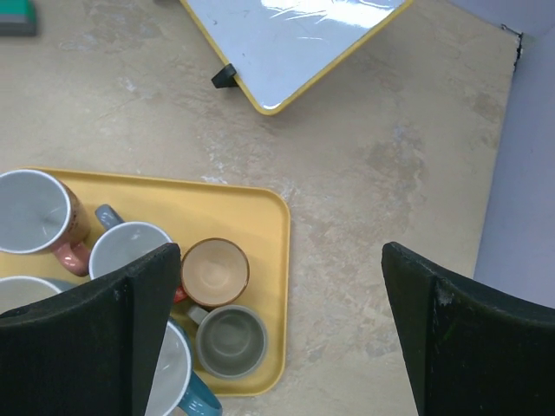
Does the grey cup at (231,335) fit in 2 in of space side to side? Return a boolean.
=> False
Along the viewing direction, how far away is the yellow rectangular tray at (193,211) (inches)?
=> Approx. 15.0 in
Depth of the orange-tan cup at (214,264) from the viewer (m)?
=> Approx. 0.356 m
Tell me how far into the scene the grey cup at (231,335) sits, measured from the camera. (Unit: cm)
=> Approx. 35.8 cm
